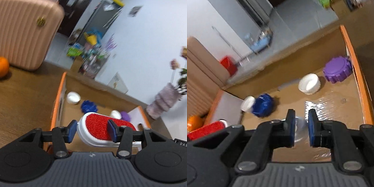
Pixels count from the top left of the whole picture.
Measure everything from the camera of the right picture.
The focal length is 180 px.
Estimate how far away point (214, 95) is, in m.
0.497
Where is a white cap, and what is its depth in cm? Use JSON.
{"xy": [309, 83], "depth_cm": 32.6}
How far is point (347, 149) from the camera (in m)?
0.072
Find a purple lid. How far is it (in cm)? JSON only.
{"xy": [337, 69], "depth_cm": 30.5}
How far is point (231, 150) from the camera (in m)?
0.073
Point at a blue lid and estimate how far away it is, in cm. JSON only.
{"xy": [263, 105], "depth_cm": 35.5}
